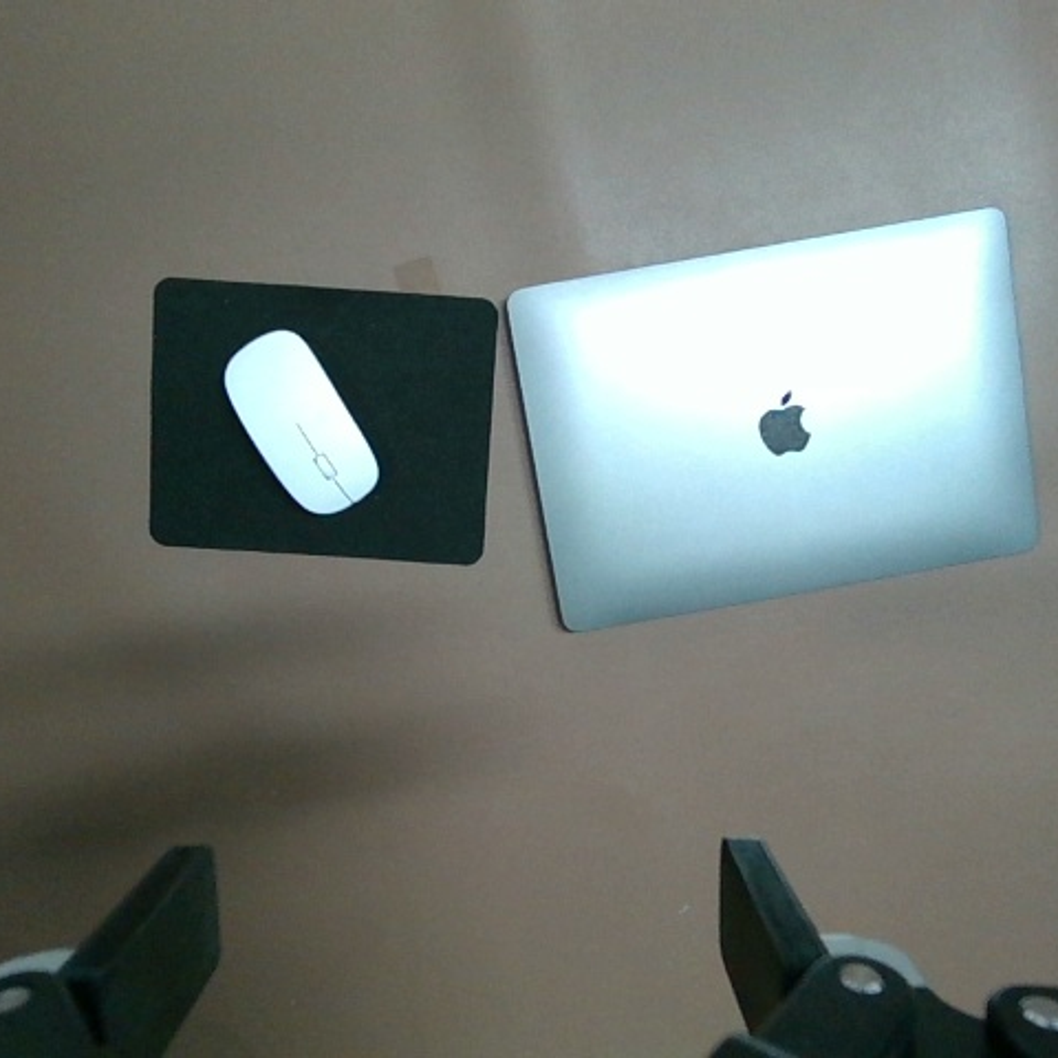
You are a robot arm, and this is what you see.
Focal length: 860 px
how long the laptop is?
A: 302 millimetres
B: 516 millimetres
A

Any idea how wide the laptop is?
A: 209 millimetres
B: 323 millimetres
C: 135 millimetres
D: 87 millimetres
A

